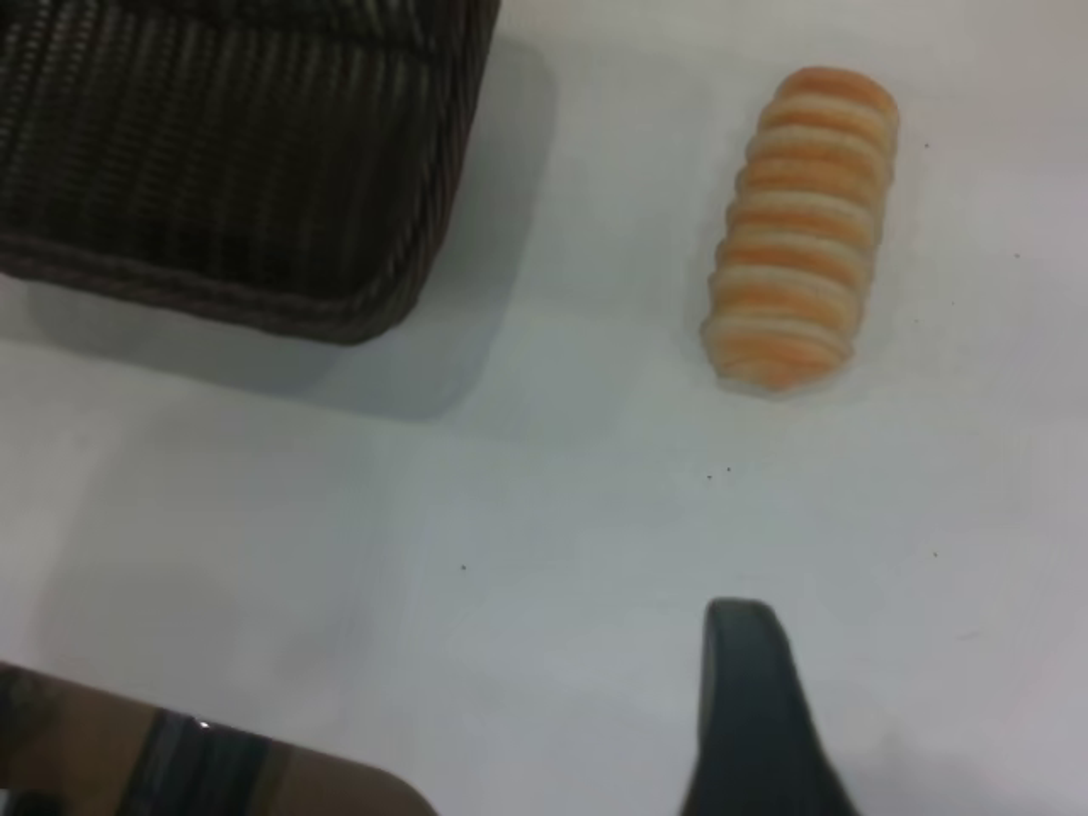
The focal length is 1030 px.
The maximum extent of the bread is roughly 14.3cm.
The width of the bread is 6.4cm.
